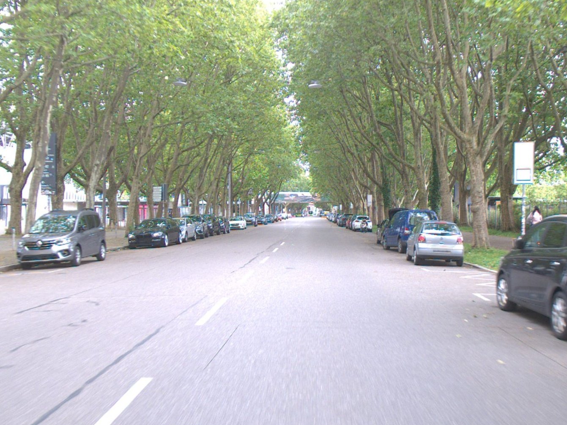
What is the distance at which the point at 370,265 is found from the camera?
21.3 meters

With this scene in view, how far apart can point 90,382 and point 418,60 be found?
24551mm

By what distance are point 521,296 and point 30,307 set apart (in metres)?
8.27

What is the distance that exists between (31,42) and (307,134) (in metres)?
57.3

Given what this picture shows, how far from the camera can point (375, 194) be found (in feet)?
256

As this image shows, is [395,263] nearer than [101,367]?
No

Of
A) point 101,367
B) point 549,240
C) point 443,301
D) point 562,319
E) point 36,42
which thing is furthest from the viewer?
point 36,42

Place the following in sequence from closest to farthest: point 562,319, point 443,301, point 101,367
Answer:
point 101,367
point 562,319
point 443,301

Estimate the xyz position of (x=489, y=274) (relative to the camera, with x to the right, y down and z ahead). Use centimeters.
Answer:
(574, 167, 1876)

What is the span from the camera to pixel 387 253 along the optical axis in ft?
95.2

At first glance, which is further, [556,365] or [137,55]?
[137,55]

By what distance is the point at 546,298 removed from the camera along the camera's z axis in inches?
380

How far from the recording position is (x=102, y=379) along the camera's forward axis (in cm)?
639

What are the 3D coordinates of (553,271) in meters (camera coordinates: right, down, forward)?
(3.79, 0.80, 9.36)

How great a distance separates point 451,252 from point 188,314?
44.0ft

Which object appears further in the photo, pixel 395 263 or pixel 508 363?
pixel 395 263

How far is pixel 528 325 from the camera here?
9836 millimetres

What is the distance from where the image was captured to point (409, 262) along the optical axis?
23.8m

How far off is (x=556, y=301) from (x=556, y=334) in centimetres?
44

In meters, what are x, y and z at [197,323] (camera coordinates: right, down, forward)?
(-1.19, 1.47, 9.55)

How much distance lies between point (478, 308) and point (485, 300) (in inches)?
52.0

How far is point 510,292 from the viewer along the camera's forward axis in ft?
37.8

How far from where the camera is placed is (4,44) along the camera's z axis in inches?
895
